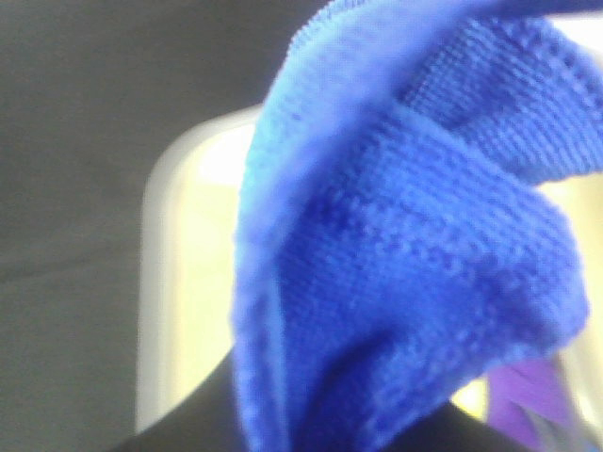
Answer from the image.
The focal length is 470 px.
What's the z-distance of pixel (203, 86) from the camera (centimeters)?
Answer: 54.3 cm
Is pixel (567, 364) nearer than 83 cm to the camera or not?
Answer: yes
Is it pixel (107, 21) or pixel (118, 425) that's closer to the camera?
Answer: pixel (118, 425)
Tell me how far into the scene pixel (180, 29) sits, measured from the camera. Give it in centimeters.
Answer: 58.4 cm
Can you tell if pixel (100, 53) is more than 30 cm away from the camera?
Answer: yes
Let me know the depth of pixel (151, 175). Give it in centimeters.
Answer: 53.2 cm
